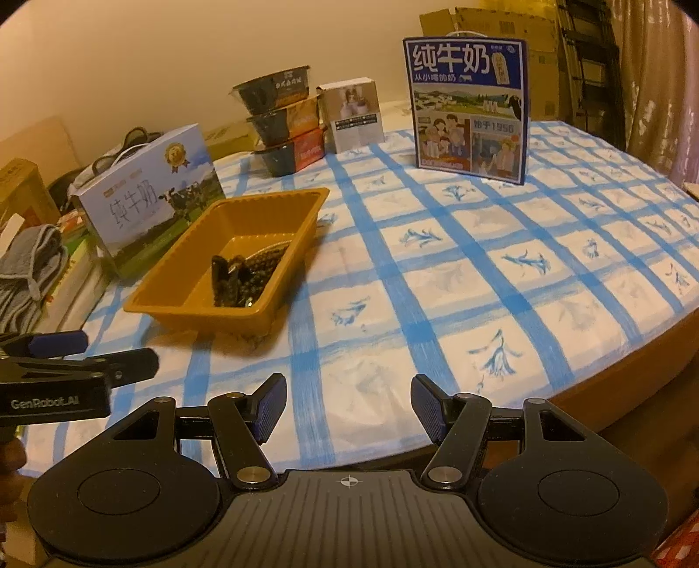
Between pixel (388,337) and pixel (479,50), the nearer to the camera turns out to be pixel (388,337).
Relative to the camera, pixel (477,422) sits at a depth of 7.7 cm.
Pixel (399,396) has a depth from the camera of 27.1 cm.
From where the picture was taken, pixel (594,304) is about 29.7 cm away.
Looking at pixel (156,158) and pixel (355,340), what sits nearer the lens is pixel (355,340).
